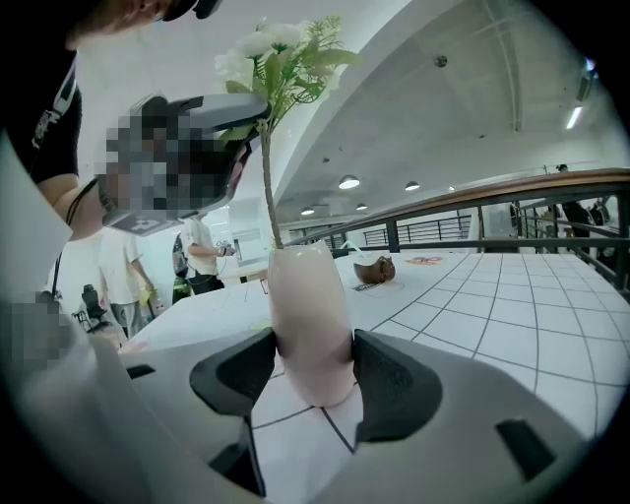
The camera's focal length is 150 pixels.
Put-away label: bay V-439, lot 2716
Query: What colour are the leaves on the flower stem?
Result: The leaves are green.
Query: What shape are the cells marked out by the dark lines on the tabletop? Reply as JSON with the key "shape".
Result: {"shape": "square"}
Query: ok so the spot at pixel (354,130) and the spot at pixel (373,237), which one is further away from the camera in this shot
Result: The spot at pixel (373,237), it's more distant.
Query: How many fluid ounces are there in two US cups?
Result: There are 16 US fluid ounces in two US cups.
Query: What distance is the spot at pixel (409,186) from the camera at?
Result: Around 14.3 feet.
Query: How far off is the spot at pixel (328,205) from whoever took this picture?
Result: Somewhere near 18.5 feet.
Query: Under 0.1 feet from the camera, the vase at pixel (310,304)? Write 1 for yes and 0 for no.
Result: 0
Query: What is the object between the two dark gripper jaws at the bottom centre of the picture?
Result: It is a vase.
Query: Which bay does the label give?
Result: Bay V-439
